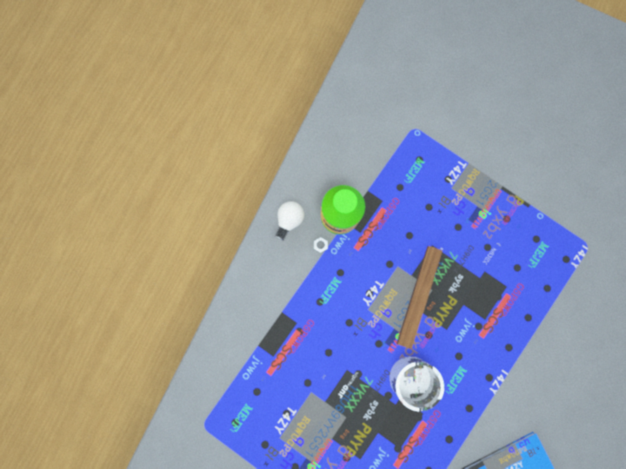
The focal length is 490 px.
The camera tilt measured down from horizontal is 84 degrees.
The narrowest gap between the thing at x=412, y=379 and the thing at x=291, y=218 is 9.4 inches.
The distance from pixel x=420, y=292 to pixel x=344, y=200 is 7.7 inches.
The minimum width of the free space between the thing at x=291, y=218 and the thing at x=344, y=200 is 1.0 inches.
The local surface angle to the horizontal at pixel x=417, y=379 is 0 degrees.
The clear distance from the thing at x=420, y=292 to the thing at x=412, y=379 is 0.4 inches.
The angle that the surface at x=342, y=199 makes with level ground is 0 degrees.
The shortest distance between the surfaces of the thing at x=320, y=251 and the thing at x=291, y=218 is 1.3 inches.
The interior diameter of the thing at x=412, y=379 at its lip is 2.2 inches.
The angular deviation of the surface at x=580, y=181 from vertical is 90 degrees.
